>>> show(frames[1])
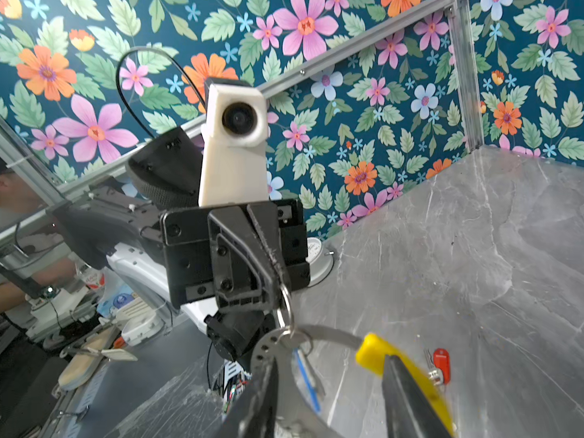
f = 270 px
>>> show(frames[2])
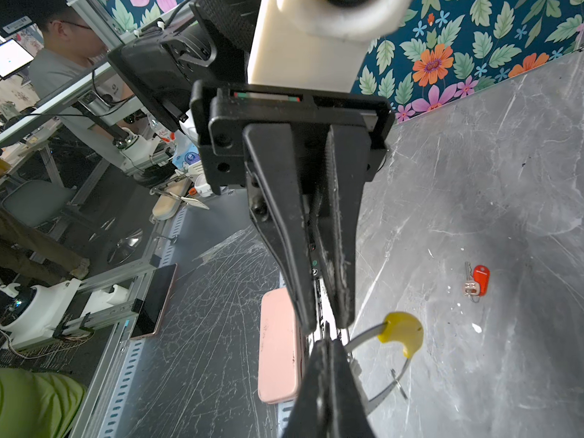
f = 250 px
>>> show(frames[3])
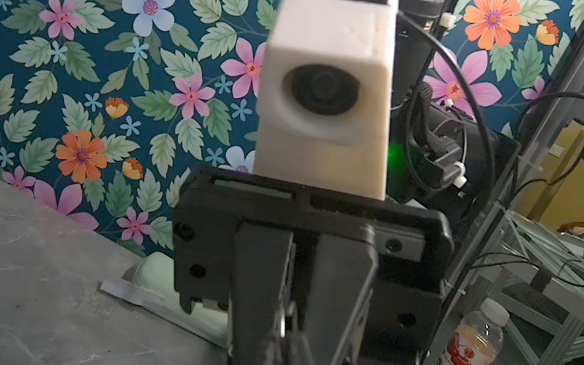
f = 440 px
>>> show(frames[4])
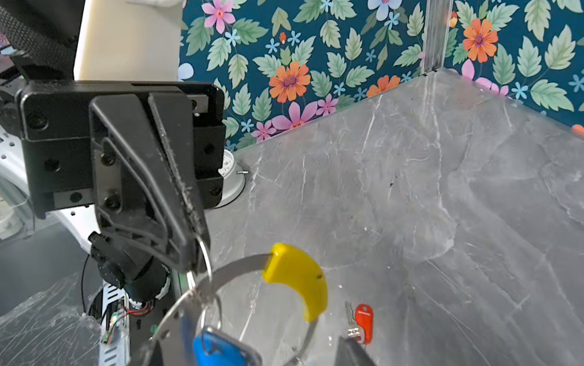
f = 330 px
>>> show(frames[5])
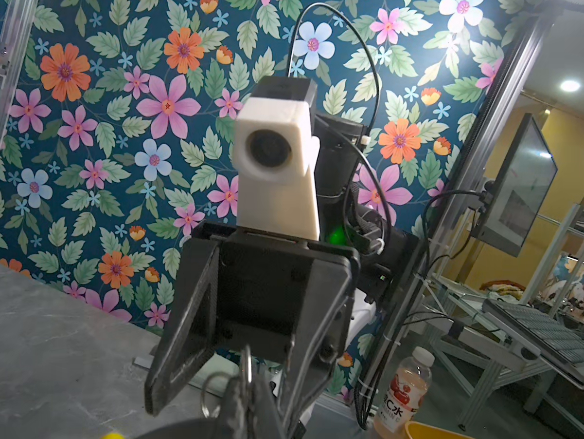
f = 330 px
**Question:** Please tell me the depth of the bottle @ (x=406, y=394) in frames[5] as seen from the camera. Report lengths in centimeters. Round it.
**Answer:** The bottle @ (x=406, y=394) in frames[5] sits about 73 cm away.

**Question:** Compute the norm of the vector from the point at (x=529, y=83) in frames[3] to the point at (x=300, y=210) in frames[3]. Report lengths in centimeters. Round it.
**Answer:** Around 66 cm.

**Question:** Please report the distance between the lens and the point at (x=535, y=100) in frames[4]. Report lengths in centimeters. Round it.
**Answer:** Roughly 71 cm from the viewpoint.

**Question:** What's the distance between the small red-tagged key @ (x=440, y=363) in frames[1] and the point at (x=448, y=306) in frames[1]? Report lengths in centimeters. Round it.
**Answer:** It's about 10 cm.

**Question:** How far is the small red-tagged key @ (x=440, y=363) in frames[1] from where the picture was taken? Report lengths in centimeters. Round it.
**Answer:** Maybe 37 cm.

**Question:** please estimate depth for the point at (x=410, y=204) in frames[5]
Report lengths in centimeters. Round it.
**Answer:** Roughly 75 cm from the viewpoint.

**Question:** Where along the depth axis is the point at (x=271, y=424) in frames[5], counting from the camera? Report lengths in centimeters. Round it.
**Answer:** Estimated at 7 cm.

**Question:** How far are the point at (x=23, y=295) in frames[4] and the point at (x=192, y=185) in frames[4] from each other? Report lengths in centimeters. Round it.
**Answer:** Somewhere around 61 cm.

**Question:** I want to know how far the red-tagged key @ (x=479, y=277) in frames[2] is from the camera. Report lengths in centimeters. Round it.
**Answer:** Somewhere near 35 cm.

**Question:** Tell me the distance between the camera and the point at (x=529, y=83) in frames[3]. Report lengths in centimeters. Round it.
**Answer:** It's about 70 cm away.

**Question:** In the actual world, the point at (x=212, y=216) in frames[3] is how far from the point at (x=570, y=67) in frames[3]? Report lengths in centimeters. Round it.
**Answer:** Just about 70 cm.

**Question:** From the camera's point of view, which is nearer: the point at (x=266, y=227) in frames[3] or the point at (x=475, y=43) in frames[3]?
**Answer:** The point at (x=266, y=227) in frames[3] is closest.

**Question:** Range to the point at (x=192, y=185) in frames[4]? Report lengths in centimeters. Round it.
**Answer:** About 12 cm from the camera.

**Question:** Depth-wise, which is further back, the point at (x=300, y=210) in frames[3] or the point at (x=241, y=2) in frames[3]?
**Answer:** The point at (x=241, y=2) in frames[3] is the farther one.

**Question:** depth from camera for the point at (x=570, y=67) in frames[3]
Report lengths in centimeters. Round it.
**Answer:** It's 67 cm away.

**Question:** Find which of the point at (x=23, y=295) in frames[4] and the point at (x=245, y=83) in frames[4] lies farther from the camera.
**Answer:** Farther: the point at (x=245, y=83) in frames[4]

